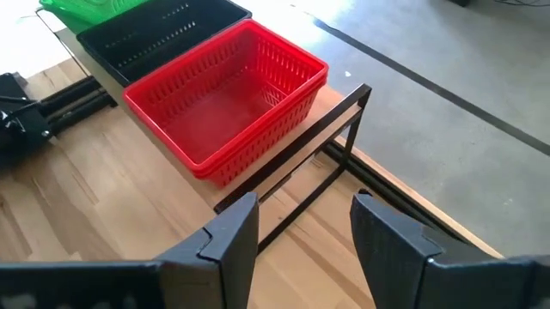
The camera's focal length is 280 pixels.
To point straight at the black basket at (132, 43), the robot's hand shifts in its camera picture up.
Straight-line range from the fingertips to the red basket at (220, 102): 228 millimeters.
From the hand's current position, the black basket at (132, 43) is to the left.
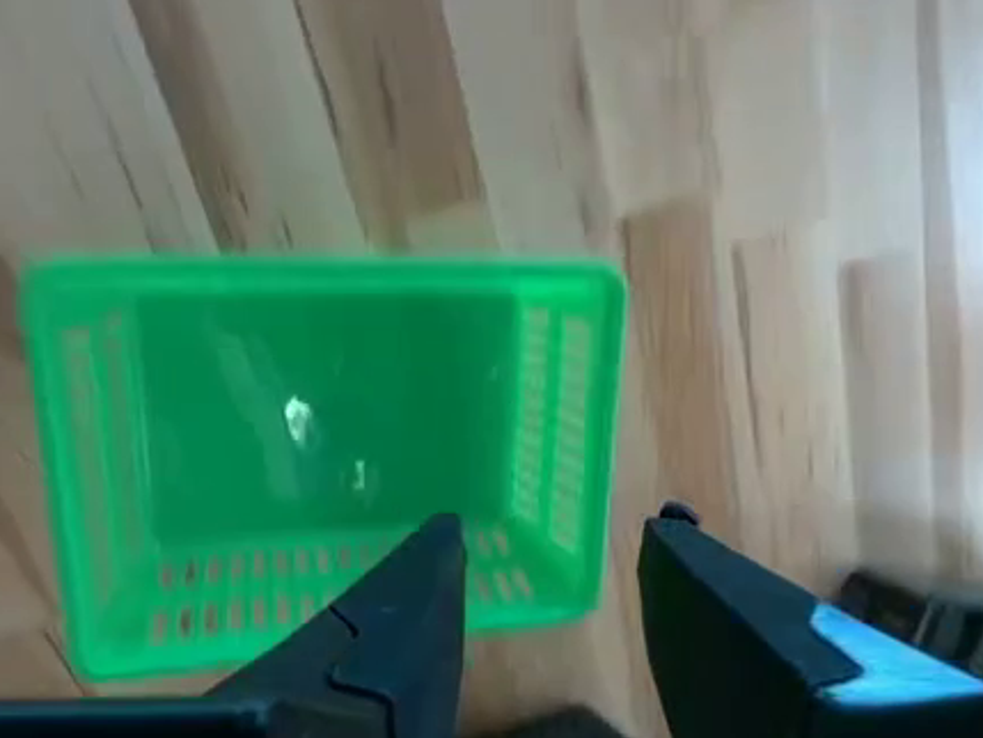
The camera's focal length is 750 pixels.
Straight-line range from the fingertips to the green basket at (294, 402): 158 millimeters.
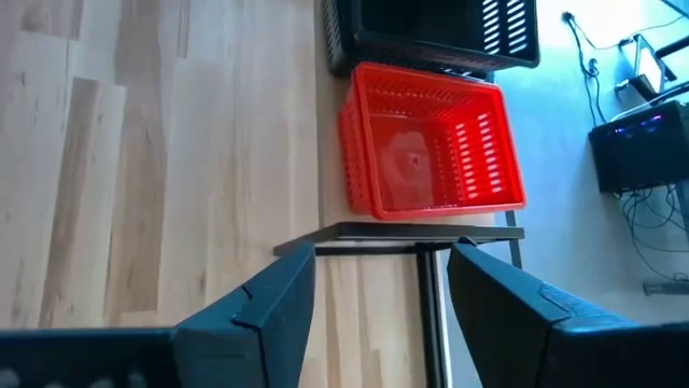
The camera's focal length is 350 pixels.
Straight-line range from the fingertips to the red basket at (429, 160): 244 millimeters.
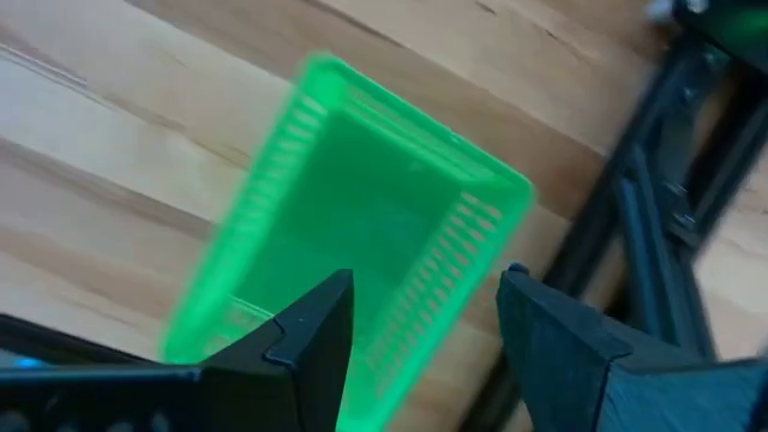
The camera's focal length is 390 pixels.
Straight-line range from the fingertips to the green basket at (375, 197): 119 millimeters.
